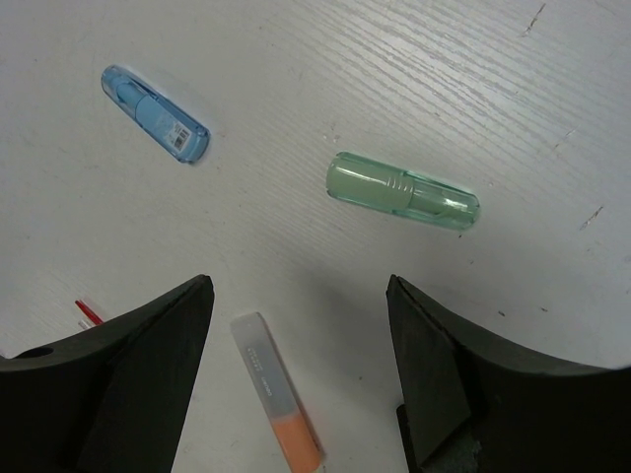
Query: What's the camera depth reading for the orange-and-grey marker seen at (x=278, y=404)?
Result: It's about 26.5 cm away.
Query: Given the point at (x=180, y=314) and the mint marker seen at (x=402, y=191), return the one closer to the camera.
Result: Should be the point at (x=180, y=314).
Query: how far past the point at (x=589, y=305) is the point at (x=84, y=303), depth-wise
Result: The gap is 11.0 cm.
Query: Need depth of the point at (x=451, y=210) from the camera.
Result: I'd estimate 20.9 cm.
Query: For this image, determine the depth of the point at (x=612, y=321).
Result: 20.6 cm.
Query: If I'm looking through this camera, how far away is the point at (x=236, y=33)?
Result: I'd estimate 23.2 cm.
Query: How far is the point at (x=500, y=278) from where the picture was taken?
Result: The point at (x=500, y=278) sits about 21.8 cm away.
